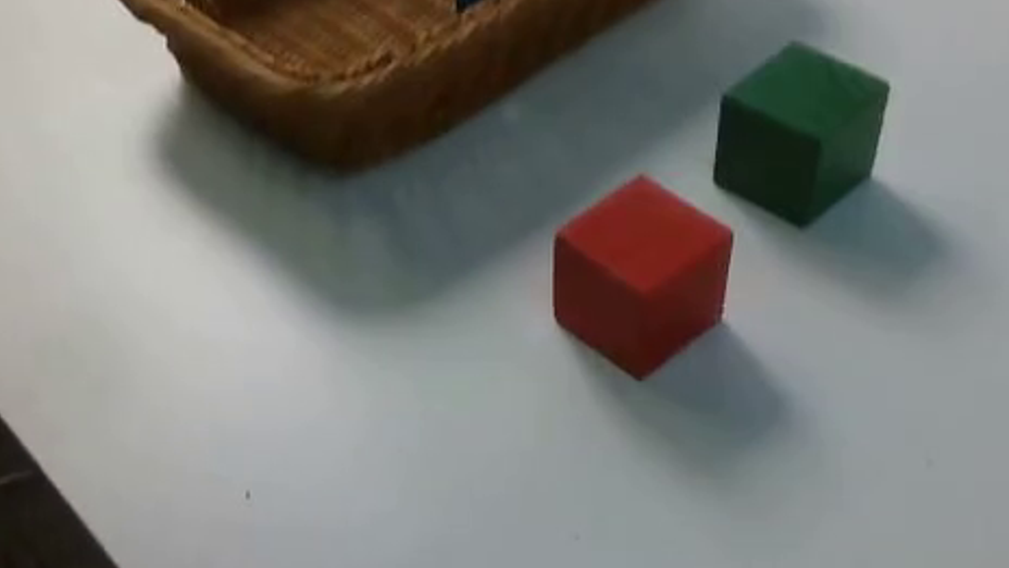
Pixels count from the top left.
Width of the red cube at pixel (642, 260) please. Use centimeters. 7.4 cm
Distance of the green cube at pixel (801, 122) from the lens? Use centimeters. 54.4 cm
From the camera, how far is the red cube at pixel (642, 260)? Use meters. 0.498 m
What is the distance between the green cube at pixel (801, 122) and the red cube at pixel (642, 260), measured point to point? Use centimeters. 10.4 cm
